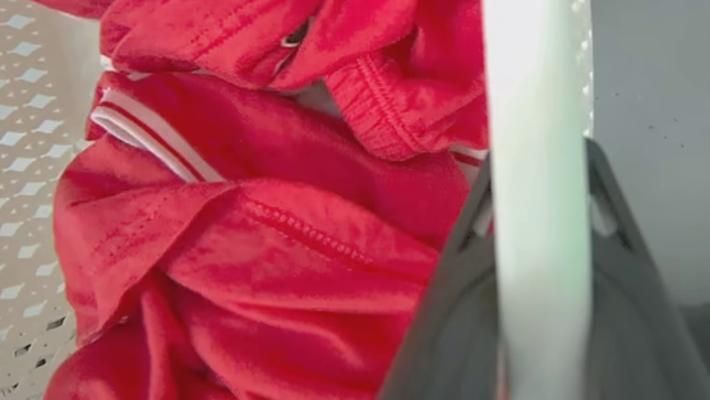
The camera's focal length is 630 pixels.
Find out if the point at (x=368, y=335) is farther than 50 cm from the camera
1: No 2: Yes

1: No

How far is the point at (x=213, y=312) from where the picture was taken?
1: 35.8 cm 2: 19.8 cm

2: 19.8 cm

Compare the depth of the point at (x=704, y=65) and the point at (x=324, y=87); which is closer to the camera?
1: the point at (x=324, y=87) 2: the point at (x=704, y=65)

1: the point at (x=324, y=87)

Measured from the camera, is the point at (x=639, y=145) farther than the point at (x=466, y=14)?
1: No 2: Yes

2: Yes

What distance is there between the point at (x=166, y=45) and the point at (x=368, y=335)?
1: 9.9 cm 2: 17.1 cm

1: 9.9 cm

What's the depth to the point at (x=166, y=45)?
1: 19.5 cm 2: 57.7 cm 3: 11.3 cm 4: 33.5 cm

1: 19.5 cm

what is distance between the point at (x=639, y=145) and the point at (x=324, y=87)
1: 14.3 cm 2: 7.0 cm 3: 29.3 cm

3: 29.3 cm

